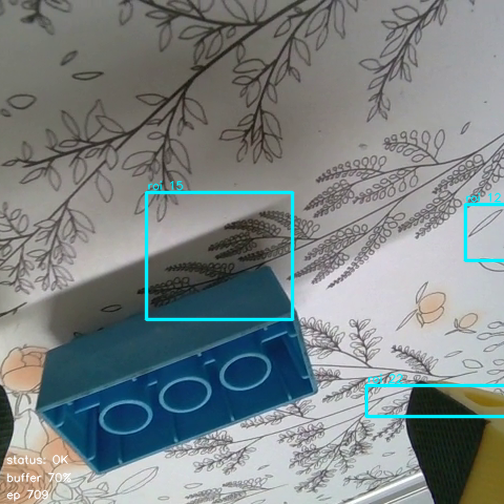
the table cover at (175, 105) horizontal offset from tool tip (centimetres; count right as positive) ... -0.7
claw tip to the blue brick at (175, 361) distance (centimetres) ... 1.3
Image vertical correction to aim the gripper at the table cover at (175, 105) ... up
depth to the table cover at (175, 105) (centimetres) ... 8.6
